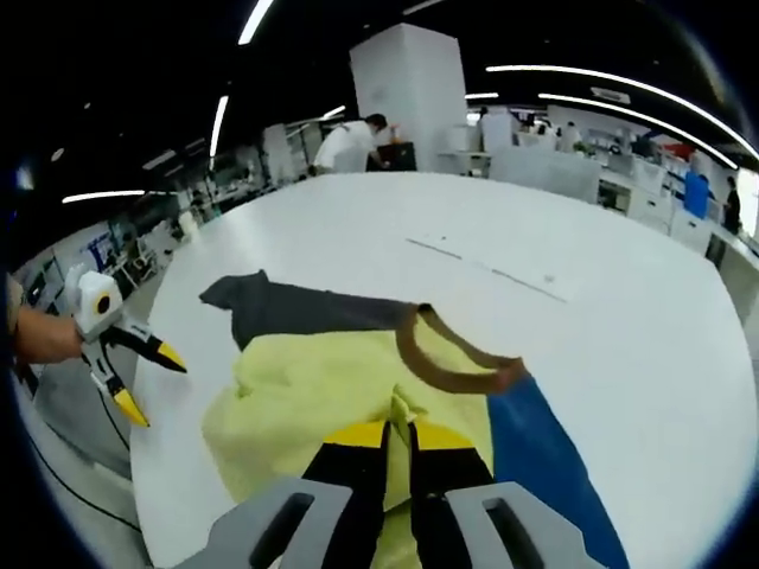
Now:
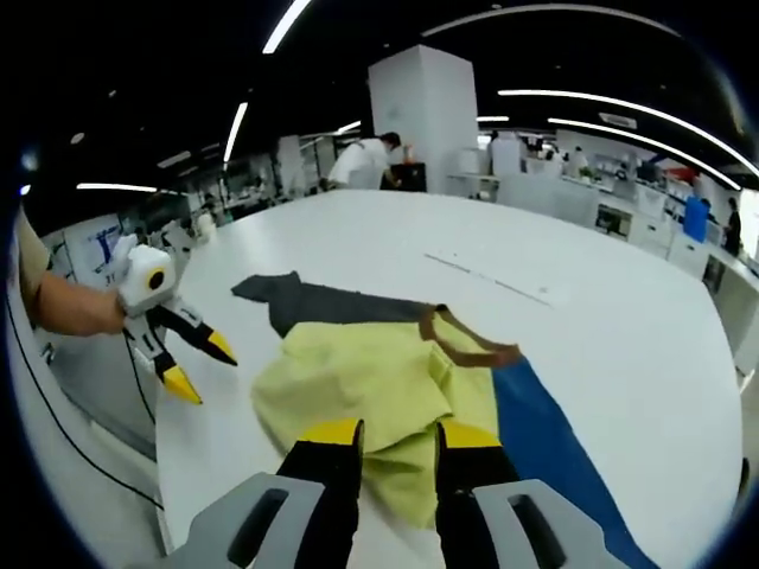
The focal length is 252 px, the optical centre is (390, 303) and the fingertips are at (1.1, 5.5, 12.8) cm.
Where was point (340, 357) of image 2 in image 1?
[302, 378]
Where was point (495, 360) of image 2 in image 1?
[492, 382]
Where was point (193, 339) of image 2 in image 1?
[146, 353]
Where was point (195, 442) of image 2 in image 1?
[156, 467]
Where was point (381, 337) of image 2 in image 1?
[350, 350]
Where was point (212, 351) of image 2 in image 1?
[164, 362]
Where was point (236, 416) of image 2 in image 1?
[192, 438]
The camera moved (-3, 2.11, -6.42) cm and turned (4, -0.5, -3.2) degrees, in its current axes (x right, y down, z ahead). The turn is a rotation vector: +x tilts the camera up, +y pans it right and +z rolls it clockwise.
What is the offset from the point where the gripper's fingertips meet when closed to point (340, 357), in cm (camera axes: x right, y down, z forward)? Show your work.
Match in image 1: (302, 378)
Lens distortion: too large to triangulate
Estimated depth ≈ 25.4 cm
Right of the camera ≈ -5.2 cm
Down from the camera ≈ 5.6 cm
From the fingertips = (right, down, depth) − fingertips = (-5.2, 5.6, 25.4) − (1.1, 5.5, 12.8) = (-6.3, 0.1, 12.6) cm
Between the fingers? no
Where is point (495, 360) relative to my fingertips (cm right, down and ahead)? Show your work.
Match in image 1: (492, 382)
Lens distortion: small
Without the rotation = (492, 382) rotated by (-4, 0.5, 3.2) degrees = (492, 408)
Disparity in y = 408 − 360 = 48 px
Pixels from centre = 408 − 303 = 105 px
Depth = (focal length × move down − pixels from centre × move ahead) ÷ disparity = (252 × 2.11 − 105 × (-6.42)) ÷ 48 = (531.72 − (-674.1)) ÷ 48 = 1205.82 ÷ 48 = 25.1 cm
Right of the camera ≈ 11.3 cm
Down from the camera ≈ 6.3 cm
From the fingertips = (right, down, depth) − fingertips = (11.3, 6.3, 25.1) − (1.1, 5.5, 12.8) = (10.2, 0.8, 12.3) cm
Between the fingers? no
